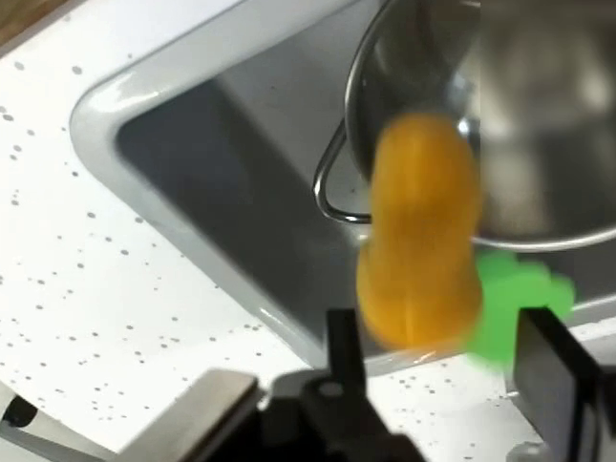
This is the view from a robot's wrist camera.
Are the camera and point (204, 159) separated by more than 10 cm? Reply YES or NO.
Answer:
YES.
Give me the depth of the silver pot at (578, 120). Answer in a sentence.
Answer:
The scene depth at the silver pot at (578, 120) is 25.4 cm.
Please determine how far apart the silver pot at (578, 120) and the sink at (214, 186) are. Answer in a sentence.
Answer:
Between the silver pot at (578, 120) and the sink at (214, 186), the distance is 14.0 cm.
